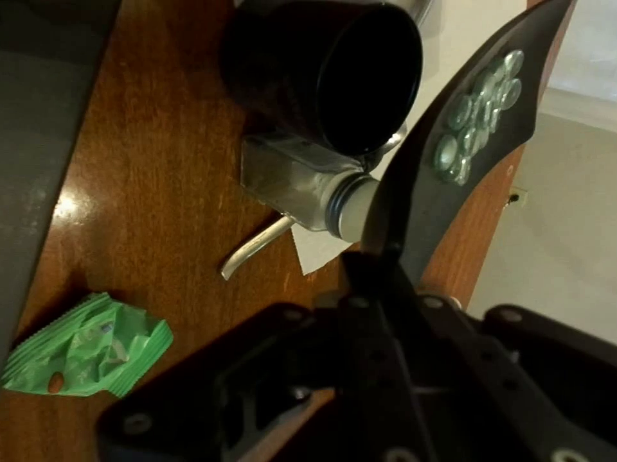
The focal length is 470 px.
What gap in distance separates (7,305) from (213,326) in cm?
20.5

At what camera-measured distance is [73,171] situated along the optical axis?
0.26 meters

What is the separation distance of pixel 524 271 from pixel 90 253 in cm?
208.4

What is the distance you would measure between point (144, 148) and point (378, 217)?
0.18 m

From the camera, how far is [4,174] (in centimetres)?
18.1

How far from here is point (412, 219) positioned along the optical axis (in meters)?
0.16

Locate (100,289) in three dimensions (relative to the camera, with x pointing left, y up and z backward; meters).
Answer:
(0.139, -0.039, -0.307)

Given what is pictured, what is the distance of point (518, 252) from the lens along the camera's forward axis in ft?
6.83

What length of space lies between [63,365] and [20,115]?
17.5 centimetres

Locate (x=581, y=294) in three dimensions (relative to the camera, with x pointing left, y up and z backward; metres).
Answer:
(-1.072, -0.250, -1.928)

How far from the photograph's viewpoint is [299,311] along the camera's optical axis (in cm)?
12.1

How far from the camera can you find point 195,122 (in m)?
0.30

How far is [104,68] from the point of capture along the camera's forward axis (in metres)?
0.25

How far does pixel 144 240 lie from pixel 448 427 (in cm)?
26.6

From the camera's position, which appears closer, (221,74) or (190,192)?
(221,74)

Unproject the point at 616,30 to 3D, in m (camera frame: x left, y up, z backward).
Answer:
(-1.553, 1.017, -2.493)

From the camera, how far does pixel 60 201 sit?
26.5 centimetres

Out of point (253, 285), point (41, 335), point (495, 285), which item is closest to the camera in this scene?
point (41, 335)

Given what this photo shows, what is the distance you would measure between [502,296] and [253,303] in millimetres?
2003

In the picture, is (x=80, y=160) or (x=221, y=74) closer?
(x=80, y=160)

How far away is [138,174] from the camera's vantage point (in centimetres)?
29.0

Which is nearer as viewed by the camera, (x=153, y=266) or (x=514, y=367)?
(x=514, y=367)

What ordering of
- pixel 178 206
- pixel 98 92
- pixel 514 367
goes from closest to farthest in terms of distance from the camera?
pixel 514 367 < pixel 98 92 < pixel 178 206
